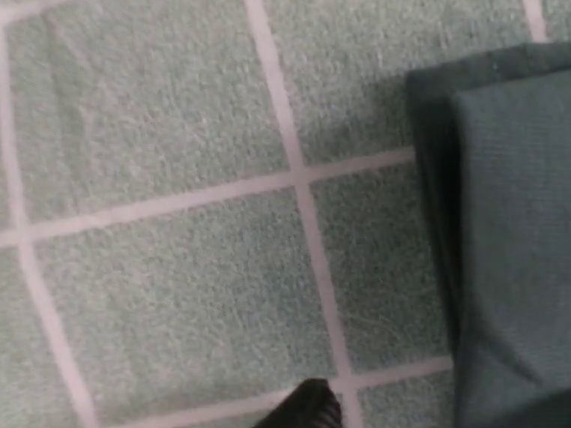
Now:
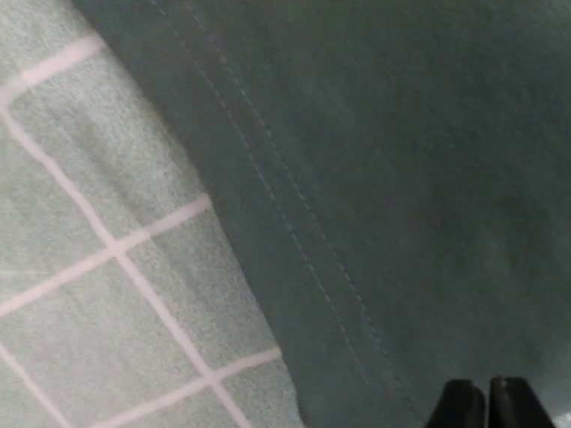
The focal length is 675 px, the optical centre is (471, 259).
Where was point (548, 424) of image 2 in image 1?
on the gripper
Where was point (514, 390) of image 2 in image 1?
on the gripper
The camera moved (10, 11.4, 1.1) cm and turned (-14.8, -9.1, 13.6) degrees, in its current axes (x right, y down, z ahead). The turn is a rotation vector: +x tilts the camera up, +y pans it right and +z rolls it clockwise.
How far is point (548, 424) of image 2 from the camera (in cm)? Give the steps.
In image 1: it moves with the camera, so can't triangulate
Depth ≈ 9.7 cm
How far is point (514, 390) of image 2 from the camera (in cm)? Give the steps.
In image 1: it moves with the camera, so can't triangulate
Depth ≈ 10.9 cm
